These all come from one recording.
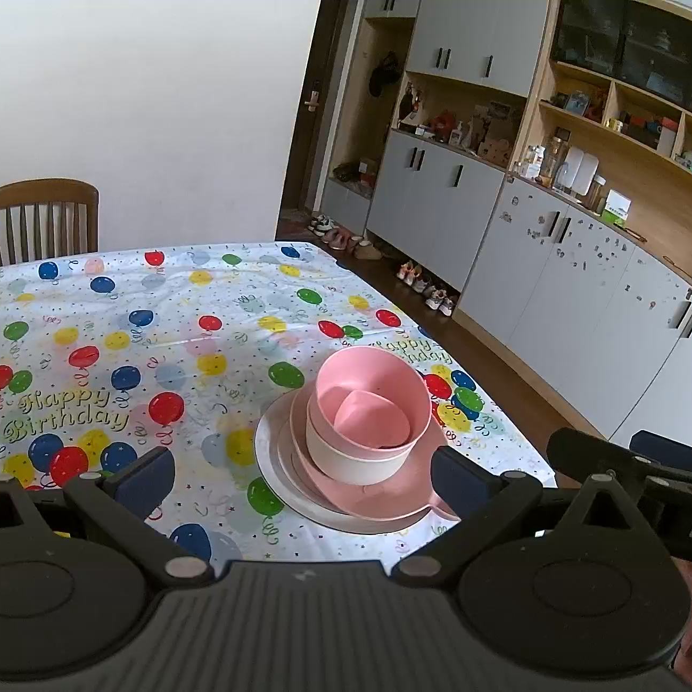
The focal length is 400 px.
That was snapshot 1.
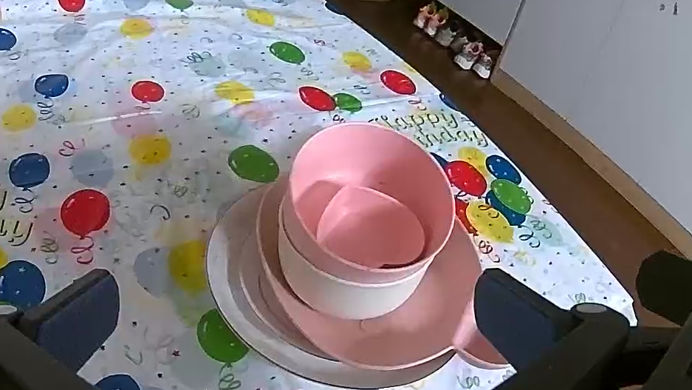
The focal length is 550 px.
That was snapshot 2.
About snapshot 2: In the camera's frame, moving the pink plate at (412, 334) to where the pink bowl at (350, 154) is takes 0.044 m left, 0.128 m up and 0.022 m forward.
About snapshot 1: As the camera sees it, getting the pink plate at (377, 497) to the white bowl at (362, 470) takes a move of 0.018 m left, 0.033 m up and 0.014 m back.
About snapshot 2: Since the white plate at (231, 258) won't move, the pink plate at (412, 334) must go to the left in the image to meet it.
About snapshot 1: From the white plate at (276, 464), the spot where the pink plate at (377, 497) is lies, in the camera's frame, 0.099 m right, 0.031 m down and 0.017 m back.
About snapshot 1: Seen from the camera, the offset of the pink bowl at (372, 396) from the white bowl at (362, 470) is 0.015 m right, 0.064 m up and 0.041 m forward.
